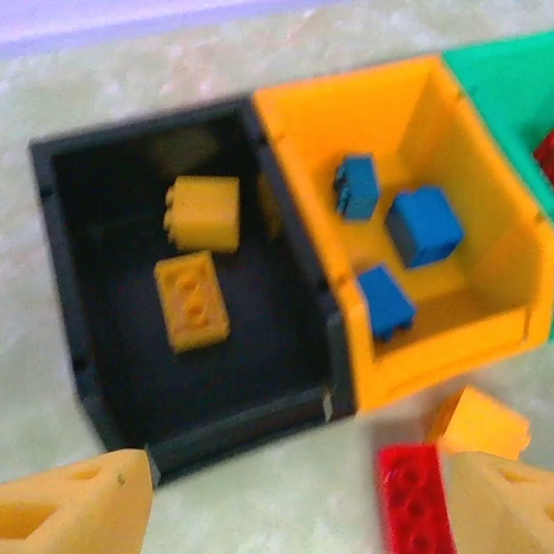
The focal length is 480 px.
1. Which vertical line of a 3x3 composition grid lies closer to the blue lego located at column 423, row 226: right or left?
right
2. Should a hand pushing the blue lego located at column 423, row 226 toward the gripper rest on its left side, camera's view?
no
